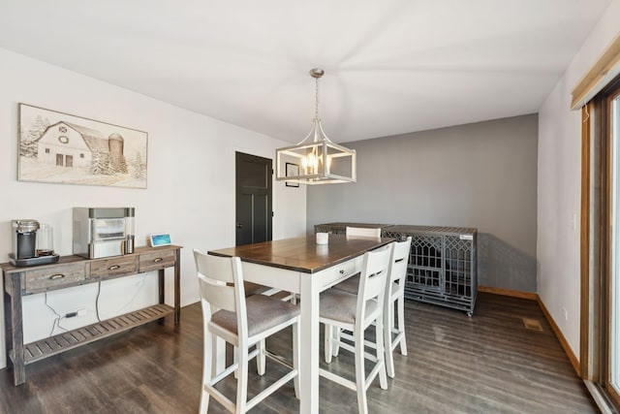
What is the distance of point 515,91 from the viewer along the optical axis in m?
2.79

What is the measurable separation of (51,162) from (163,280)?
4.85ft

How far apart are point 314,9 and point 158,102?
2.20 metres

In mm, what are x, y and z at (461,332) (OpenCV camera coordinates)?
(1473, 1214, 2646)

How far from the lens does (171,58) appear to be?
2176 millimetres

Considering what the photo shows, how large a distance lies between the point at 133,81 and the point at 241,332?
2552 mm

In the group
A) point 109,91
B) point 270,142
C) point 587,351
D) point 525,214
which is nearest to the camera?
point 587,351

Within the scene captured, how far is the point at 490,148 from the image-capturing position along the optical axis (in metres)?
3.73

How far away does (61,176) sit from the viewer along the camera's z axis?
2328 millimetres

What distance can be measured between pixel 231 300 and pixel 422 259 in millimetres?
2722

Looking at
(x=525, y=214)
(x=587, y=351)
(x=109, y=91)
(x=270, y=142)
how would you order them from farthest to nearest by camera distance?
(x=270, y=142) > (x=525, y=214) > (x=109, y=91) > (x=587, y=351)

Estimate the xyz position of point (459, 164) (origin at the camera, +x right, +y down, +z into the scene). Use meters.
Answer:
(2.17, -0.62, 3.94)

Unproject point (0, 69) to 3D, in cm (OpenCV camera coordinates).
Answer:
(-232, -103, 204)

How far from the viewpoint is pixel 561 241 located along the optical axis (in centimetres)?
247

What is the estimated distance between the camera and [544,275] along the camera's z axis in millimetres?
3047

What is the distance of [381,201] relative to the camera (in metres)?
4.61

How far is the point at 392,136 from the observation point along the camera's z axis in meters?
4.48

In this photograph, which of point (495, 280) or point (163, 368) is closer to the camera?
point (163, 368)

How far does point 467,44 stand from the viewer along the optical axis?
6.45 feet

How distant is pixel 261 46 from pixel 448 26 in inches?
50.5

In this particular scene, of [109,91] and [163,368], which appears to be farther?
[109,91]

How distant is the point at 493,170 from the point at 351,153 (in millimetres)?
2468

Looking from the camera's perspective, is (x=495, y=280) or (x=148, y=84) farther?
(x=495, y=280)
